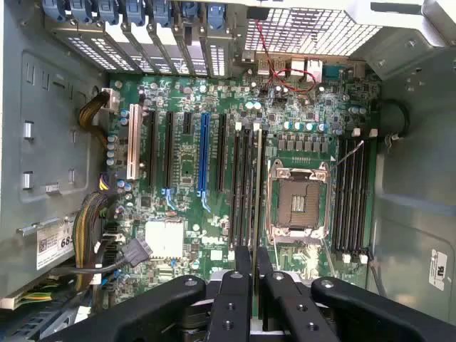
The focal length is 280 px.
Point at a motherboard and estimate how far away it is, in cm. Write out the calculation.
Location: (221, 165)
Edge pixels: (117, 188), (373, 176)
Span in pixels = √((373 − 117)² + (188 − 176)²) = 256 px
Real span ≈ 30.5 cm
Distance = focal length × real span / span in pixels = 280 × 30.5 / 256 = 33.4 cm
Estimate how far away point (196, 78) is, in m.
0.328
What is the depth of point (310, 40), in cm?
25.9
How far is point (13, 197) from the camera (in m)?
0.199
